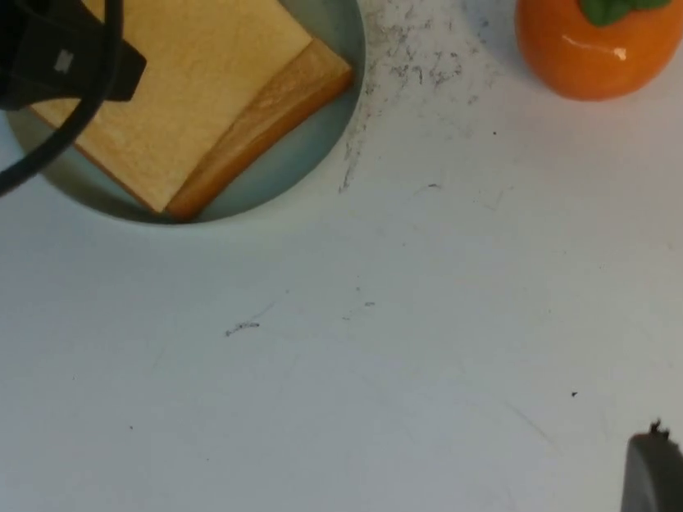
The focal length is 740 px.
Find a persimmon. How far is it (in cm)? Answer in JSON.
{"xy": [599, 50], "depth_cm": 34.8}
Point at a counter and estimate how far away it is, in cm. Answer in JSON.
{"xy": [387, 369], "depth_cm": 36.1}
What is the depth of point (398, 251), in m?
0.377
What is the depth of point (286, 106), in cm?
37.1
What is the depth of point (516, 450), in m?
0.351
